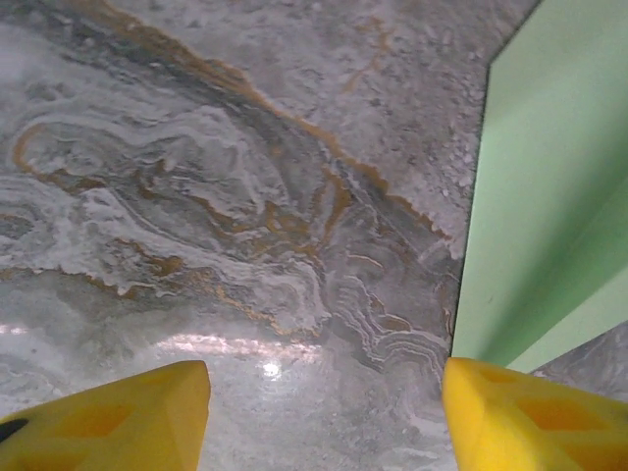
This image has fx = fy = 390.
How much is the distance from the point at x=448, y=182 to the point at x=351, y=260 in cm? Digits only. 4.2
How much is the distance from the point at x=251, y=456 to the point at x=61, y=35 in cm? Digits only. 13.0
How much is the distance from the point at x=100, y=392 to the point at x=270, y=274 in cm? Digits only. 5.0
